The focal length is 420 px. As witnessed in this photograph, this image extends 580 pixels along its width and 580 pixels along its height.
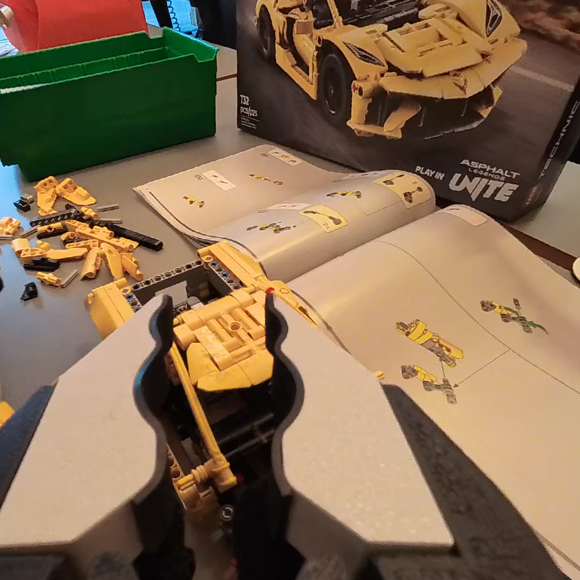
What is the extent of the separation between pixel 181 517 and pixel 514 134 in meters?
0.39

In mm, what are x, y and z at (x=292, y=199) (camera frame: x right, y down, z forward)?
(-2, -86, 433)

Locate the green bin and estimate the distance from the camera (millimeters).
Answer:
(99, 100), 499 millimeters

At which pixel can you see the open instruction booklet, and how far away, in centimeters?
(532, 411), 25.7 centimeters

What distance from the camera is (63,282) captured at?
340 millimetres

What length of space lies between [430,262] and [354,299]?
0.07 m

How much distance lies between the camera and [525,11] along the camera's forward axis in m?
0.36

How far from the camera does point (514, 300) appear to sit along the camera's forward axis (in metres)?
0.33

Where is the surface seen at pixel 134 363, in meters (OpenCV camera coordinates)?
(-0.038, 0.018, 0.094)

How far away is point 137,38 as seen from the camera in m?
0.67

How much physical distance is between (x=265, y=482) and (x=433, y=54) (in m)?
0.39

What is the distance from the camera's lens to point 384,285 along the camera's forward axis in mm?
307

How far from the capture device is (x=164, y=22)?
148.9cm

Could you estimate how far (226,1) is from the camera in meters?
1.15

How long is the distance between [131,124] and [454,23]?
1.193ft

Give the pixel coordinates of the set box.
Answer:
(399, 25)

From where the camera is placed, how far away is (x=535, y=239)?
402 mm
